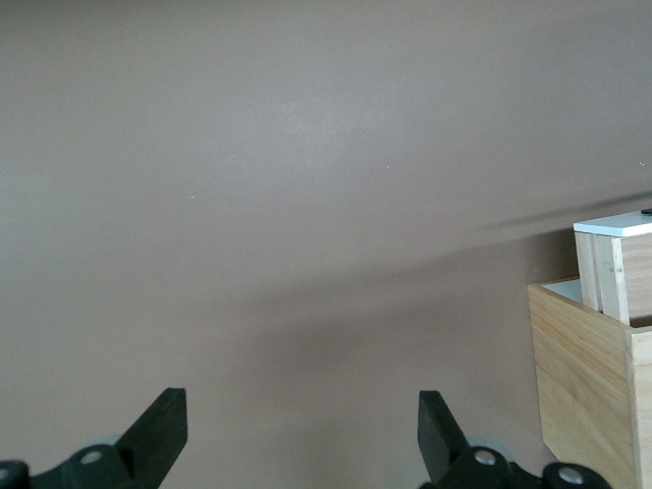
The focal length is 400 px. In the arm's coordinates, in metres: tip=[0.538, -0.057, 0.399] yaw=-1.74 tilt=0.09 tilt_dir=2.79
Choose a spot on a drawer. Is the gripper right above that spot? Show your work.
Drawer: at (611, 271)
Where the gripper would land: (326, 242)
Offset right in the image ≈ 0.319 m
Offset up in the image ≈ -0.015 m
Image right, in the arm's axes = (cos(yaw), sin(yaw)) = (cos(-1.74), sin(-1.74)) = (-0.168, -0.986)
Image up, in the arm's axes = (-sin(yaw), cos(yaw)) = (0.986, -0.168)
Move = offset right × image right + offset up × image up = 0.319 × (-0.168, -0.986) + (-0.015) × (0.986, -0.168) = (-0.068, -0.312) m
Goal = tip + move = (0.538, -0.057) + (-0.068, -0.312) = (0.470, -0.369) m
Length of the move = √((-0.068)² + (-0.312)²) = 0.319 m
Lined up (within 0.02 m)? 0.319 ≥ 0.02, so no
